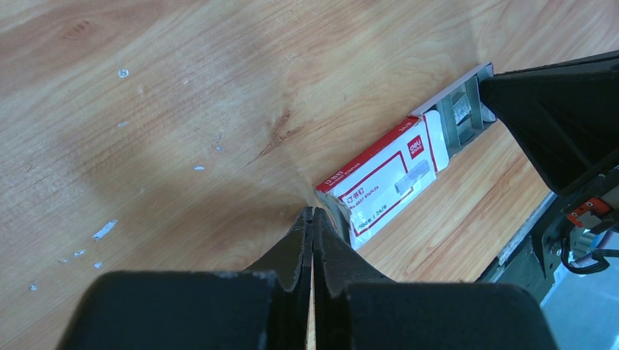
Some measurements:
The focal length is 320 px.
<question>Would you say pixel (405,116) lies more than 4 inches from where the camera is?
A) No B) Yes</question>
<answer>B</answer>
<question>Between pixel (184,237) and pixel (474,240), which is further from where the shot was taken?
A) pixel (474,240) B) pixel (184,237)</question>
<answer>A</answer>
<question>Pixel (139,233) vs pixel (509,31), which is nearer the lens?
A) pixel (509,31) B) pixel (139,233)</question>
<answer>B</answer>
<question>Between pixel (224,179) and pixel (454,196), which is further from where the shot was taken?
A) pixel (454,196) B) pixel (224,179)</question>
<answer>A</answer>
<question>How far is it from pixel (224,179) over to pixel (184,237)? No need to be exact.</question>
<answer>1 inch</answer>
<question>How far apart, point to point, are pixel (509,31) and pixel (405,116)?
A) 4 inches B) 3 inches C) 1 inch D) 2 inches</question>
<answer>A</answer>
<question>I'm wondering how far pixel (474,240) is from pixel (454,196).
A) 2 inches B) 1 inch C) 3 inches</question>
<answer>A</answer>
